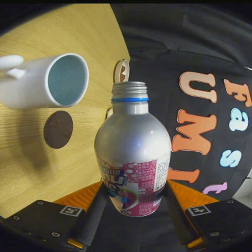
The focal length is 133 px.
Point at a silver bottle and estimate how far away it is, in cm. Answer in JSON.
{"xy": [132, 145], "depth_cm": 9.1}
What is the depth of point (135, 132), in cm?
9.4
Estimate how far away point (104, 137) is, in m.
0.099
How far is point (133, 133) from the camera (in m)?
0.093
